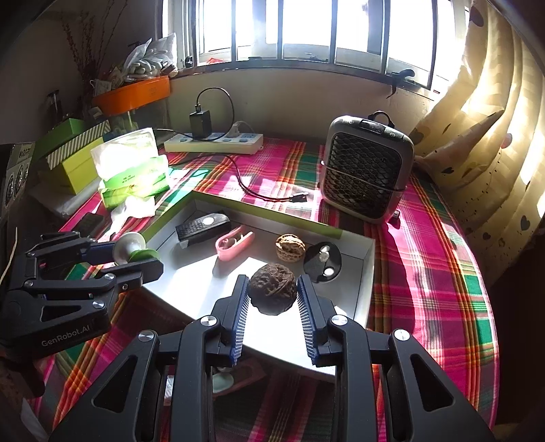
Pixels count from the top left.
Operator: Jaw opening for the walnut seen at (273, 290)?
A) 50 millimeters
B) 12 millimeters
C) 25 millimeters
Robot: C
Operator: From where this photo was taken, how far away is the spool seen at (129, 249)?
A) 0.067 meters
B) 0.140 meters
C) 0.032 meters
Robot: B
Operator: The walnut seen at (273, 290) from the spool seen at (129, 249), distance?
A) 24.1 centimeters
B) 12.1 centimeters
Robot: B
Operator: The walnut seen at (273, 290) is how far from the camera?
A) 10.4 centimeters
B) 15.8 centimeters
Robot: A
